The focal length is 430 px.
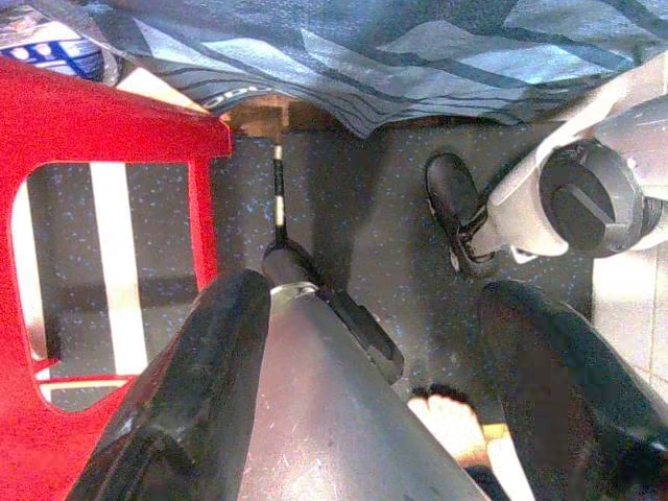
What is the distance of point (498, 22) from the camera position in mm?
275

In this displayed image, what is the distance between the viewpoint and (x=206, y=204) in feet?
1.744

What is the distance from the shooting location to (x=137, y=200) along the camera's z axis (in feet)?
2.000

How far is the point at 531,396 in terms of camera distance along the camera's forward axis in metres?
0.079

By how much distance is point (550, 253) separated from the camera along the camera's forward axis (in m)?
0.369

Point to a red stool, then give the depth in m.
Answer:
[94,126], 0.300 m

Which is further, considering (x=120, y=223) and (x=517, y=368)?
(x=120, y=223)

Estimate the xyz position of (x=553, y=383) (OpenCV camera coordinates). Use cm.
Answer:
(3.6, 2.3, 7.0)

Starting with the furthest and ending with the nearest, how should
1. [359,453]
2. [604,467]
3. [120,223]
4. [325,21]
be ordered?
[120,223] > [325,21] > [359,453] > [604,467]

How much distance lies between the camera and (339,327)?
21.0 centimetres

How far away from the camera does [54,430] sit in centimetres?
28.5

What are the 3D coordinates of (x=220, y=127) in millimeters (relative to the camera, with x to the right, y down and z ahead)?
(-158, -165, 580)

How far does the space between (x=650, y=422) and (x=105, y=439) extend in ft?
0.238

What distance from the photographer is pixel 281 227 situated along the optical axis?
64.3 centimetres

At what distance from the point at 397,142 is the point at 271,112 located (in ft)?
0.642

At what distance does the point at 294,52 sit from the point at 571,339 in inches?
11.64

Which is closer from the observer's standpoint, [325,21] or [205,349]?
[205,349]

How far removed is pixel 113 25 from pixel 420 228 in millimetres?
478
